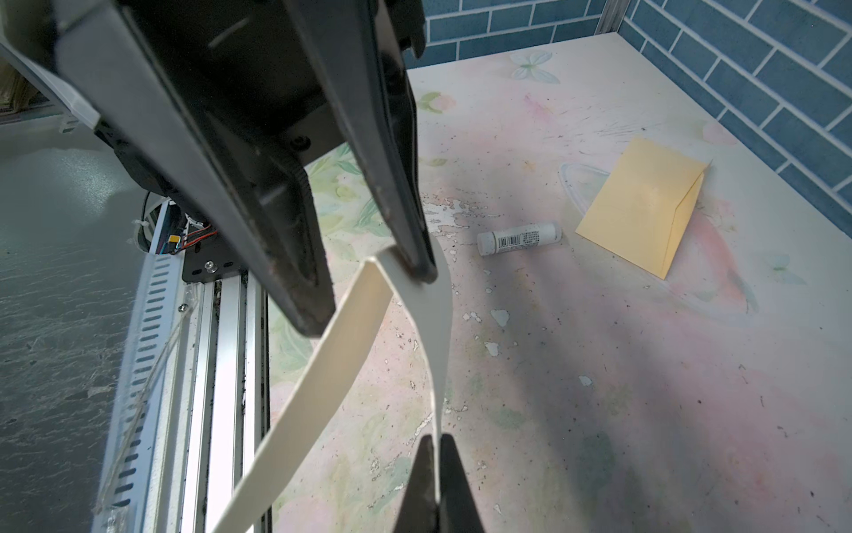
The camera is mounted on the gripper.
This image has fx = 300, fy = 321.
Looking down the gripper's axis, how far ahead of the tips is the white glue stick at pixel (542, 234) (cm)? Answer in a sentence. -> Depth-wise, along the approach, the white glue stick at pixel (542, 234) lies in front of the fingers by 27.9 centimeters.
Looking down the gripper's axis, how far ahead of the tips is the yellow envelope at pixel (634, 220) (cm)? Answer in a sentence. -> Depth-wise, along the approach, the yellow envelope at pixel (634, 220) lies in front of the fingers by 31.9 centimeters.
What lateral correction lines the TCP up with the yellow envelope at pixel (634, 220) (cm)? Answer in a sentence. -> Relative to the jaws, the side-to-side position of the yellow envelope at pixel (634, 220) is 26.8 centimeters to the right.
Where does the white glue stick at pixel (542, 234) sit, left or right, with respect to the gripper? Answer in a sentence. -> Relative to the gripper, the white glue stick at pixel (542, 234) is on the right.
